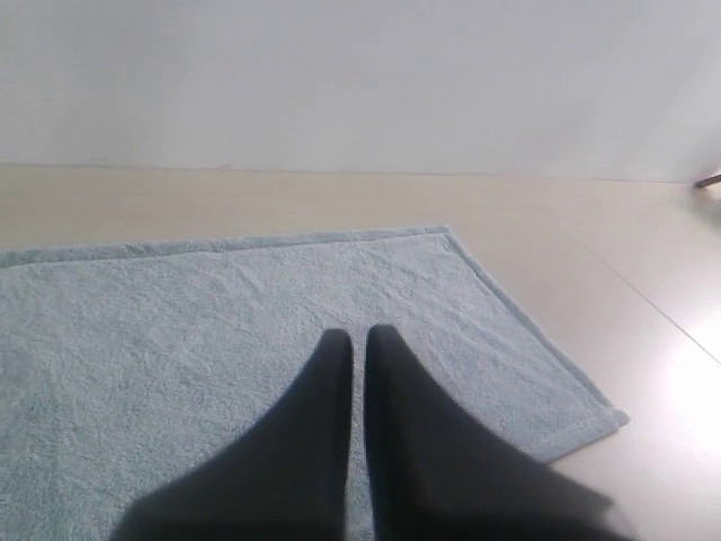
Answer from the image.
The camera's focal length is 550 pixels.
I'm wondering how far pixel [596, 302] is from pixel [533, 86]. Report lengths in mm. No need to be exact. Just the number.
330
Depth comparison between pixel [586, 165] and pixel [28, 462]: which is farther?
pixel [586, 165]
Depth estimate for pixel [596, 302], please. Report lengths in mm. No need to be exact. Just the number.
700
